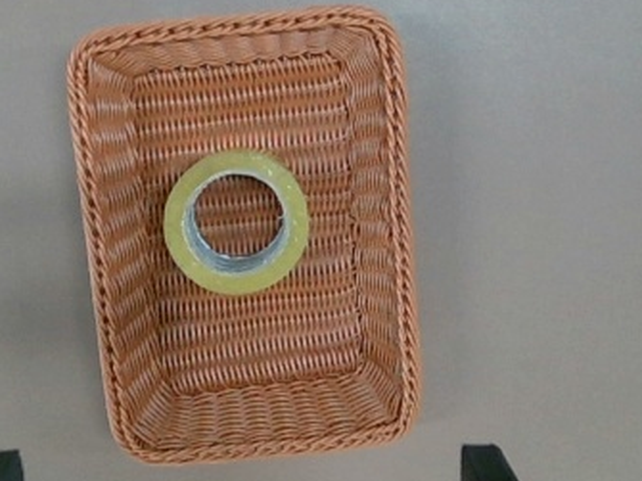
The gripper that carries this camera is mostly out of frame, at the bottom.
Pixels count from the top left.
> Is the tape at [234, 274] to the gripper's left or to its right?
left
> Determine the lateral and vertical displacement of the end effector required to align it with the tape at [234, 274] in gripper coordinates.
2.9 centimeters left, 5.2 centimeters down
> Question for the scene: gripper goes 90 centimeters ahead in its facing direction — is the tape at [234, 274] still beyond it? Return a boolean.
false
